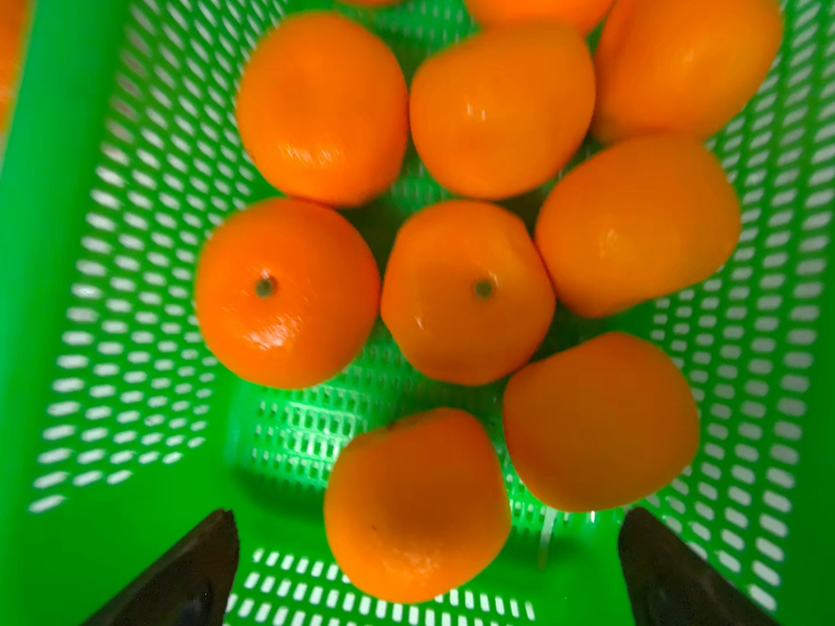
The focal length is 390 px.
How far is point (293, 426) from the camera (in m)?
0.201
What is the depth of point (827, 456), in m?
0.116
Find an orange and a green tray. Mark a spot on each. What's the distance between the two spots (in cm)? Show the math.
Orange: pixel (418, 522), depth ~ 13.7 cm
Green tray: pixel (105, 435), depth ~ 14.2 cm
Gap in the image plane ~ 11.8 cm
Depth gap = 14.2 - 13.7 = 0.5 cm
Distance = sqrt(gap in the image plane**2 + depth gap**2) = sqrt(11.8**2 + 0.5**2) = 11.8 cm
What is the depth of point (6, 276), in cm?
11.2
